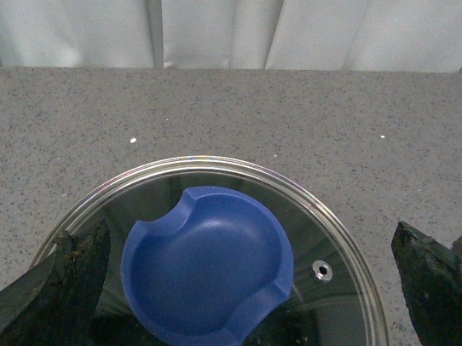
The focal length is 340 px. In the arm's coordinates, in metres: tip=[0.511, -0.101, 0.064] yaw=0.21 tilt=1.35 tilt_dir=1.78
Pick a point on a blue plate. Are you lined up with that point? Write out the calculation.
Blue plate: pixel (207, 268)
Going straight down, the gripper lands at: (240, 283)
Offset right in the picture ≈ -0.011 m
Offset up in the picture ≈ 0.005 m
Picture right, in the arm's axes = (cos(yaw), sin(yaw)) = (cos(0.21), sin(0.21)) = (0.978, 0.208)
Picture up, in the arm's axes = (-sin(yaw), cos(yaw)) = (-0.208, 0.978)
Move = offset right × picture right + offset up × picture up = -0.011 × (0.978, 0.208) + 0.005 × (-0.208, 0.978) = (-0.012, 0.003) m
Goal = tip + move = (0.511, -0.101) + (-0.012, 0.003) = (0.499, -0.098) m
Distance to move = √((-0.012)² + 0.003²) = 0.012 m
Lined up (within 0.02 m)? 0.012 < 0.02, so yes
